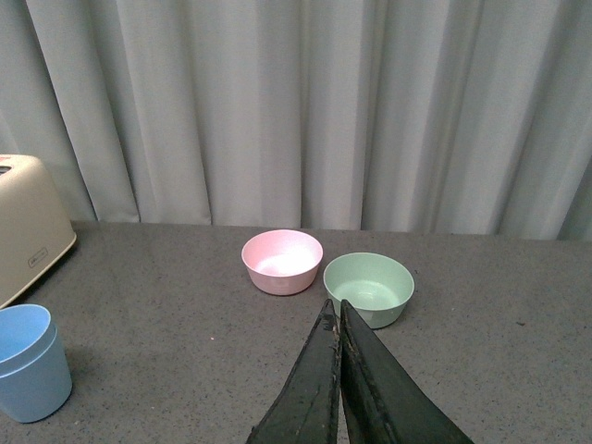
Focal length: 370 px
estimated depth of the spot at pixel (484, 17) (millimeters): 535
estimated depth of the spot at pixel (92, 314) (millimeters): 496
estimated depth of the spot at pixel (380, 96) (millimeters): 604
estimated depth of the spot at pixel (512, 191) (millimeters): 672
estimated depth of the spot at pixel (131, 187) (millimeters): 683
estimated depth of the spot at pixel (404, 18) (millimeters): 536
